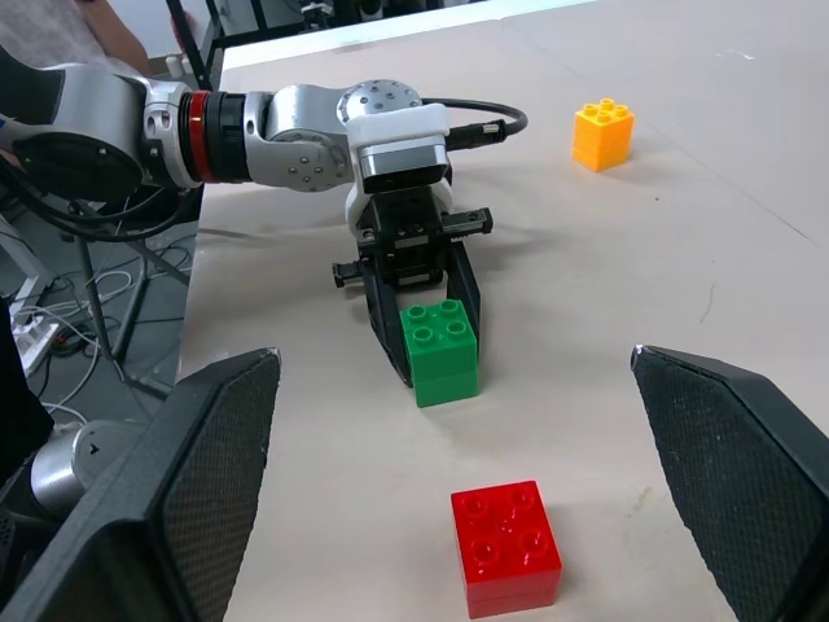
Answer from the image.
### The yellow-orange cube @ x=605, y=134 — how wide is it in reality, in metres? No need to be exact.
Something like 0.04 m.

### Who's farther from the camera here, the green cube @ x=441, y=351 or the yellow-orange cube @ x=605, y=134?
The yellow-orange cube, I'd say.

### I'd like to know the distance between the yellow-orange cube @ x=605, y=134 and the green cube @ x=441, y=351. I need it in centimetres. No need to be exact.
It comes to 24 cm.

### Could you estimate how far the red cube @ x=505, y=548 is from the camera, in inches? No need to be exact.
I'd estimate 7 in.

